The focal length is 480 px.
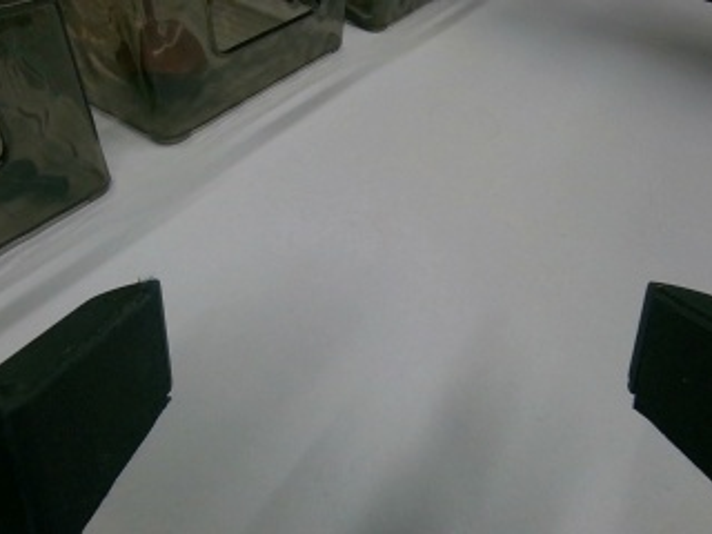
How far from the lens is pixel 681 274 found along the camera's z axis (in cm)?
20.5

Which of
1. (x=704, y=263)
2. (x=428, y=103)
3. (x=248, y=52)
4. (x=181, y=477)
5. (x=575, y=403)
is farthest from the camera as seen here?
(x=428, y=103)

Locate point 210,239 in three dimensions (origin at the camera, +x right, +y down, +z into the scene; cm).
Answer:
(-5.8, -1.1, 19.1)

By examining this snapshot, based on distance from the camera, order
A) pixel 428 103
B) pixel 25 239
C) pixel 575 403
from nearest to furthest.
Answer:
pixel 575 403 < pixel 25 239 < pixel 428 103

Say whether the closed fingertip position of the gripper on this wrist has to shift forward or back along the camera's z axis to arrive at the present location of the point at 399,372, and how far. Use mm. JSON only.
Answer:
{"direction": "forward", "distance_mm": 46}

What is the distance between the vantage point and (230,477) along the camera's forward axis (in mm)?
133

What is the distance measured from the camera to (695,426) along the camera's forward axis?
0.251ft

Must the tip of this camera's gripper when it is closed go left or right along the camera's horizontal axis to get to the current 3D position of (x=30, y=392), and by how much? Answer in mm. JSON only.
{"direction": "left", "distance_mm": 47}

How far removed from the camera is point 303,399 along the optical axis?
0.151 m

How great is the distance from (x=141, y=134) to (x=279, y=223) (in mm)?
89

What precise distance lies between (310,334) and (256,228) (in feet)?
0.184

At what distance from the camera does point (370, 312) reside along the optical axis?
0.175 meters

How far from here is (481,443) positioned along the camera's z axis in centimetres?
14.6

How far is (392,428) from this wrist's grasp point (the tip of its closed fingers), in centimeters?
5.3

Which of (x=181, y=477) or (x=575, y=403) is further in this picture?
(x=575, y=403)

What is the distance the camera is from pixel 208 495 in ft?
0.424

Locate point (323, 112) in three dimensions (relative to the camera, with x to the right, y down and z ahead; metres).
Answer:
(-0.017, -0.083, 0.260)

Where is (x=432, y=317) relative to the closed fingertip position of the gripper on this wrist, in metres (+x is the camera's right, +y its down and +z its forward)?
(0.018, 0.011, 0.063)

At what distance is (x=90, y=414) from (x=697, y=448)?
0.091m

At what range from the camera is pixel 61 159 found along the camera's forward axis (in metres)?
0.178

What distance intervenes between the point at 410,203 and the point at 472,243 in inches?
1.32

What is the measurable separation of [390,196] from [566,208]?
84 millimetres

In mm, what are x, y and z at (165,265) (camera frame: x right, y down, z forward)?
(-71, 0, 180)

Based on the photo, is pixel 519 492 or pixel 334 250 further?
pixel 334 250

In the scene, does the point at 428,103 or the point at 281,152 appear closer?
the point at 281,152

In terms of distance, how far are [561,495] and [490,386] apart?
1.46 inches

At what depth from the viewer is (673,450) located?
151 mm
